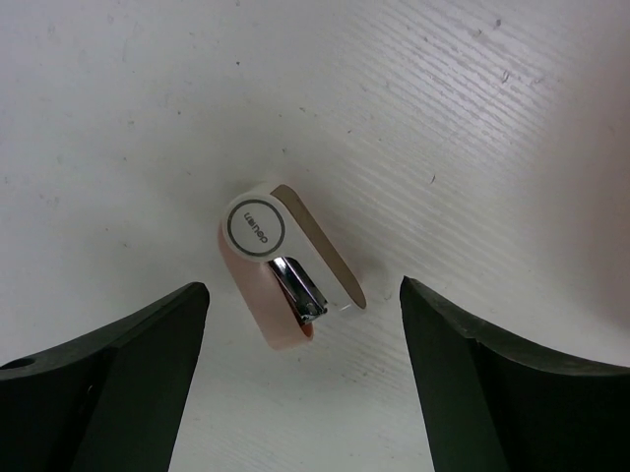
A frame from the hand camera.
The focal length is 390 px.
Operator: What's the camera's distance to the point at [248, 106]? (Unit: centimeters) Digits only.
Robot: 15.1
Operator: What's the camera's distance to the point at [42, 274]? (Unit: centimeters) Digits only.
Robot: 18.0
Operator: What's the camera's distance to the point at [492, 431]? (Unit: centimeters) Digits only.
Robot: 7.2
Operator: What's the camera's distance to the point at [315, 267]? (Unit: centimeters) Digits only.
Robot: 14.1
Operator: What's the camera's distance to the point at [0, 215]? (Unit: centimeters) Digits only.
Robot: 17.3
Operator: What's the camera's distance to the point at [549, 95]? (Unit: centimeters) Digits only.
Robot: 14.1
